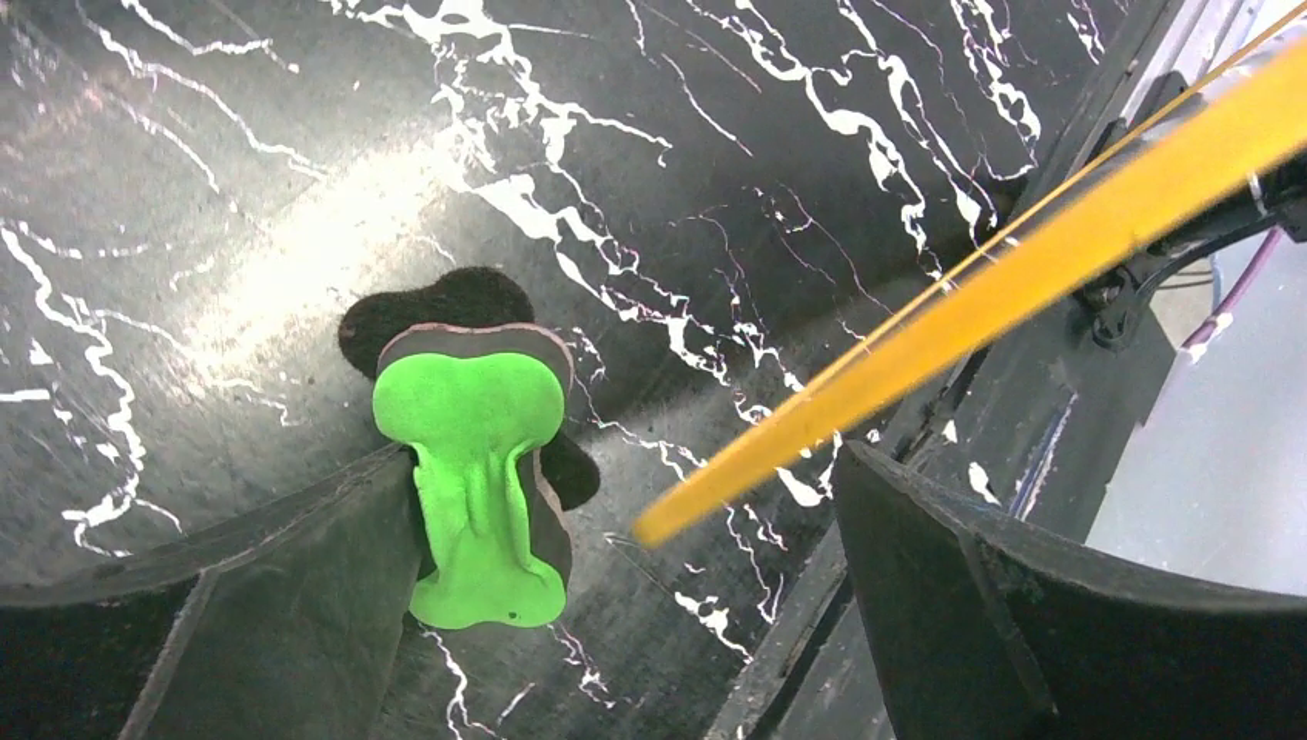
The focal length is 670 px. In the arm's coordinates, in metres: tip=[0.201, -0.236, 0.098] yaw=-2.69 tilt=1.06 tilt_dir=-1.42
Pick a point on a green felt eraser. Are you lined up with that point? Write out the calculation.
Green felt eraser: pixel (469, 393)
Where the gripper would land if it went straight down: (515, 452)
Gap right in the picture ≈ -0.039 m
Gap up in the picture ≈ 0.011 m
Picture right, in the arm's axes = (cos(yaw), sin(yaw)) = (cos(-2.69), sin(-2.69)) = (-0.900, -0.436)
Picture up, in the arm's axes = (-sin(yaw), cos(yaw)) = (0.436, -0.900)
Move = gap right × picture right + gap up × picture up = -0.039 × (-0.900, -0.436) + 0.011 × (0.436, -0.900) = (0.040, 0.007) m
New position = tip + move = (0.201, -0.236) + (0.040, 0.007) = (0.241, -0.229) m
Distance to move = √(0.040² + 0.007²) = 0.041 m
Lined up (within 0.02 m)? 0.041 ≥ 0.02, so no
